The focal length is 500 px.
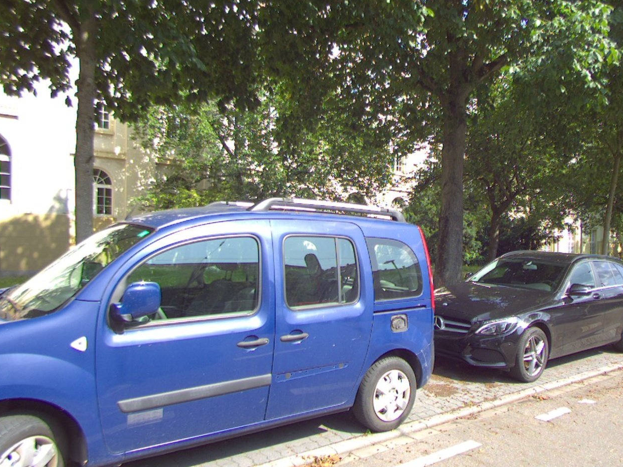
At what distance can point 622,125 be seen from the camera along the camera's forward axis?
14.5 m

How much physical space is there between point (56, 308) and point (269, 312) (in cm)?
253

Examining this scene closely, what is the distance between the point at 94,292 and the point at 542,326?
191 inches

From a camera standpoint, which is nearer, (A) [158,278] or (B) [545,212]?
(A) [158,278]

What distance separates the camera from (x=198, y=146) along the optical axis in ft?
72.5

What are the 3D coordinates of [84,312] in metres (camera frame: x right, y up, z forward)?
(-1.24, -0.42, 2.81)

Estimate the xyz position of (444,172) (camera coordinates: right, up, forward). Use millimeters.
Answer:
(3033, 1332, 11158)

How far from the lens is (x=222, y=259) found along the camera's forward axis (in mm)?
4533

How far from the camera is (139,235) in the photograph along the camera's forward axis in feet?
10.6

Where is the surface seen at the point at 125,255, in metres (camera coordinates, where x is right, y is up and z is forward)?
(-1.09, -0.13, 3.02)

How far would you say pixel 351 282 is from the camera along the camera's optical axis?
14.0 ft

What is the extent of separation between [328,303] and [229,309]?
0.81m

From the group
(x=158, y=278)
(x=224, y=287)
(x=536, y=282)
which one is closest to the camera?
(x=158, y=278)

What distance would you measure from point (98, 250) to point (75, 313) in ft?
4.28

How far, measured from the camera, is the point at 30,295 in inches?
125

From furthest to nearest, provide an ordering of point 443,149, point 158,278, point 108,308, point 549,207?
point 549,207, point 443,149, point 158,278, point 108,308

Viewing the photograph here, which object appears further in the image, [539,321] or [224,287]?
[539,321]

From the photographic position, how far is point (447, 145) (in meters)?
11.1

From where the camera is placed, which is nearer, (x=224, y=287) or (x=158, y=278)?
(x=158, y=278)

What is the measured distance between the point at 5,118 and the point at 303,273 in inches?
617

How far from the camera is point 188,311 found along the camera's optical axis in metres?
4.64

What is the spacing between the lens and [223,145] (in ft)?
81.1

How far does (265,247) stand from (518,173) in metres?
17.5
